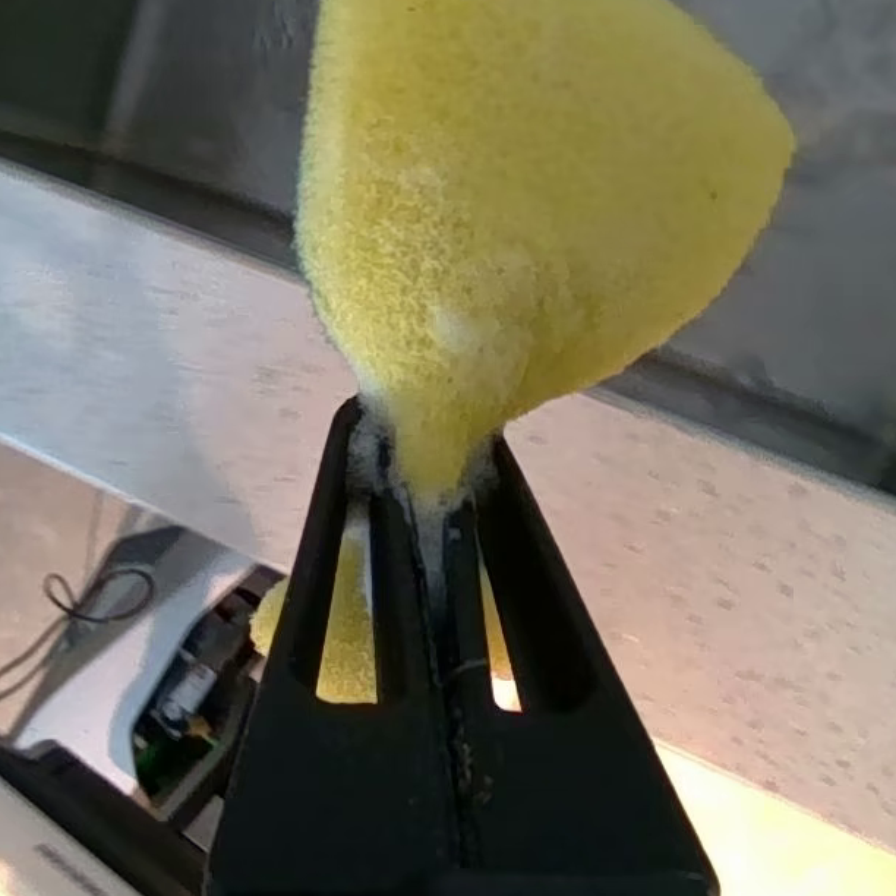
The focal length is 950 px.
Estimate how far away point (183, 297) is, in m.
0.344
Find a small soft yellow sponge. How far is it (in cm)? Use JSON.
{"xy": [549, 141], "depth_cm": 9.5}
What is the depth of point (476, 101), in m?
0.094
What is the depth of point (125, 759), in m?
1.130
